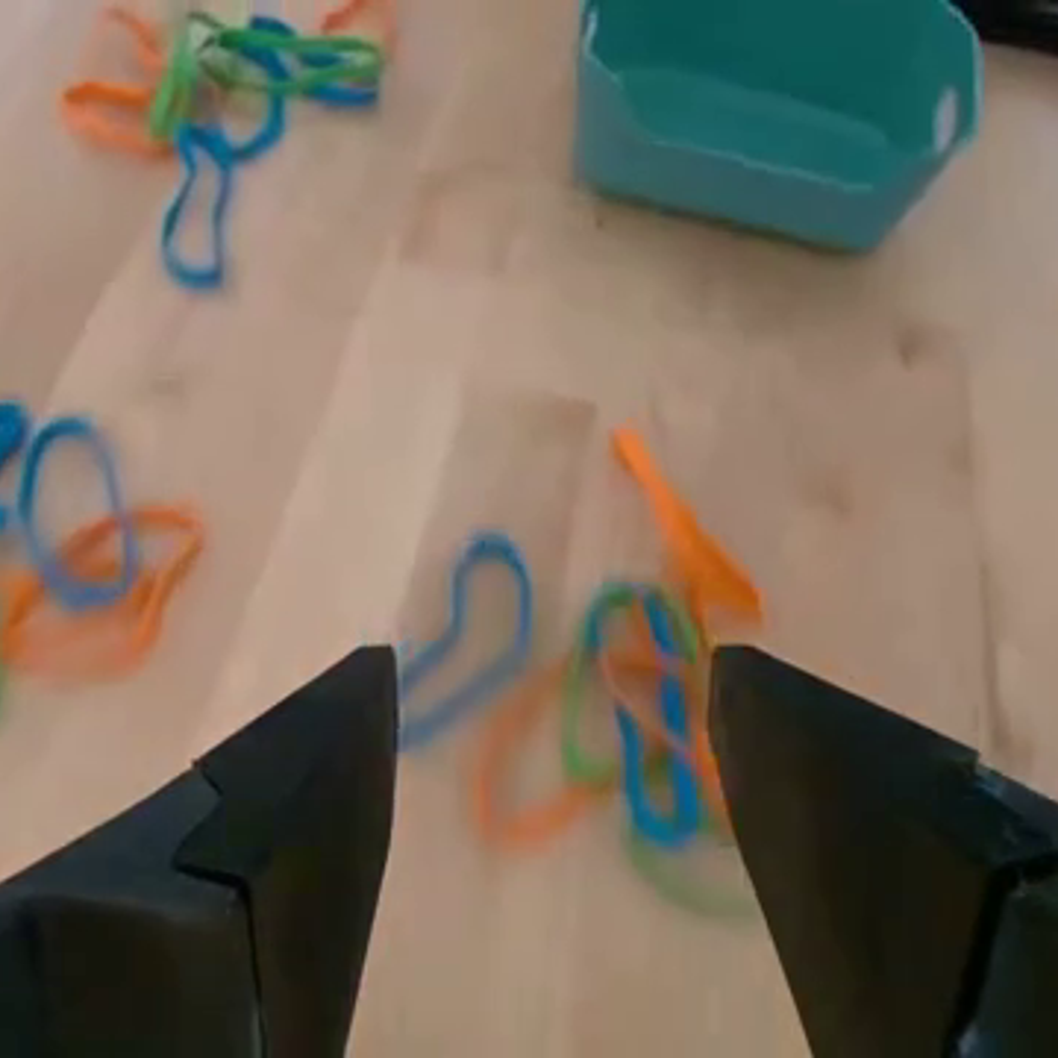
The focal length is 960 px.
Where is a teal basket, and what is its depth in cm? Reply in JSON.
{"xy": [777, 113], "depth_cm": 43.0}
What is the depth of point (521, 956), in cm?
25.4
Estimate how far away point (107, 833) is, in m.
0.065
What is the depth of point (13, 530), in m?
0.305
